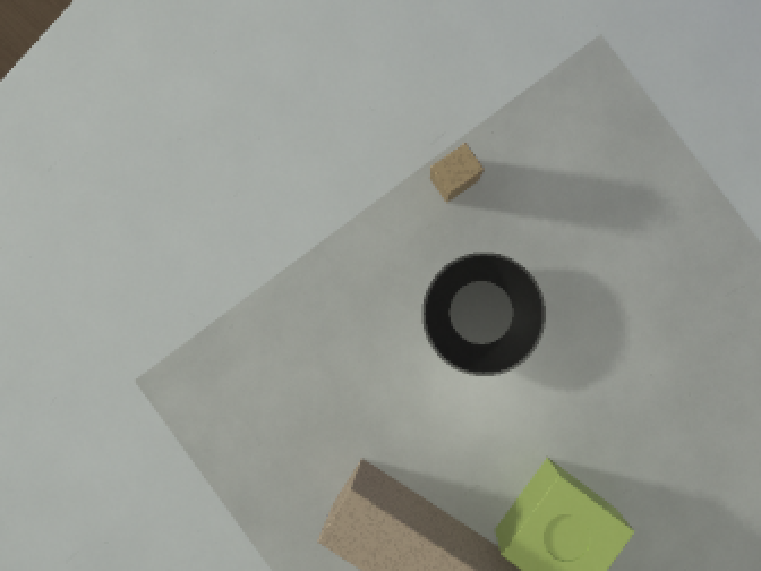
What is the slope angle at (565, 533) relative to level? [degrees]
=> around 0 deg
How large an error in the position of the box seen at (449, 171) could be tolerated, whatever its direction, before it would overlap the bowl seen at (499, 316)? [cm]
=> around 4 centimeters
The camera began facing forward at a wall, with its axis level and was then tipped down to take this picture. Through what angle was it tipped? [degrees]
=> around 87 deg
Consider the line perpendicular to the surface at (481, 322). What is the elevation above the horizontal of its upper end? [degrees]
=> around 90 deg
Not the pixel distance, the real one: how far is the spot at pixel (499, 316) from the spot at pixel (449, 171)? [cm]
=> around 13 centimeters
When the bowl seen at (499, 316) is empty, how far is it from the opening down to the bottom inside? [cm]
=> around 3 centimeters
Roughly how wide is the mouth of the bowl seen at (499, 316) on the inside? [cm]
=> around 8 centimeters
